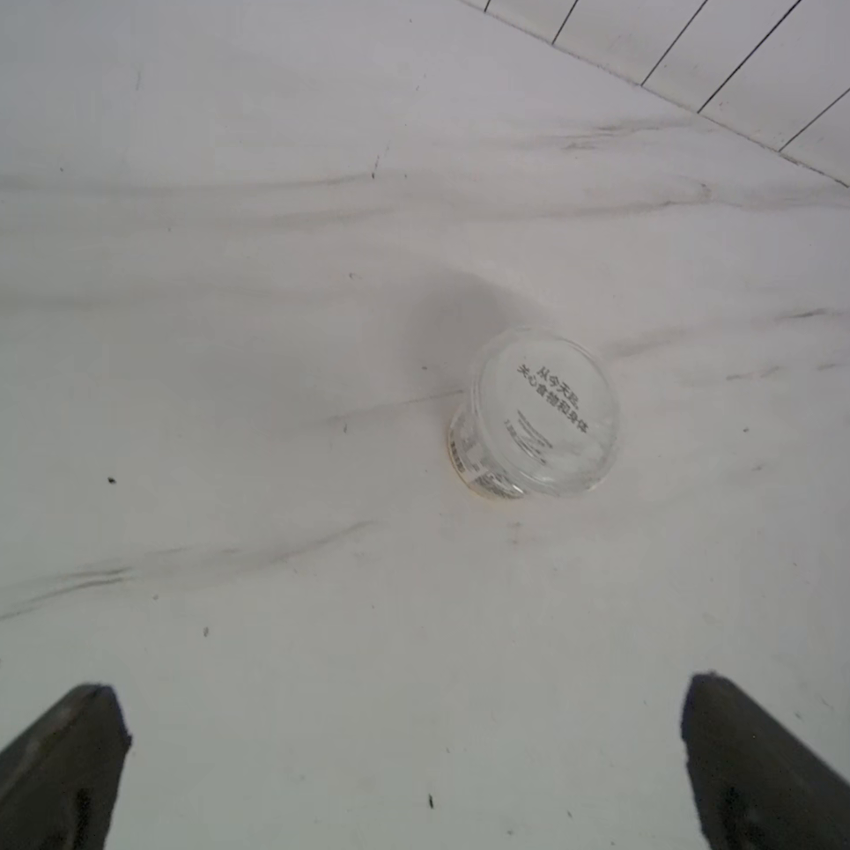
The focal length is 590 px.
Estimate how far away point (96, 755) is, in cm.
9.1
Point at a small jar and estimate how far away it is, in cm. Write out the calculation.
Location: (539, 415)
Edges: (532, 330), (532, 496)
Size in pixels = 496 − 330 = 166 px
Actual size ≈ 6.6 cm
Distance from the camera = focal length × actual size / size in pixels = 590 × 6.6 / 166 = 23.5 cm
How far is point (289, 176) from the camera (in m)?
0.32
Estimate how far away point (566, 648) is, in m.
0.27
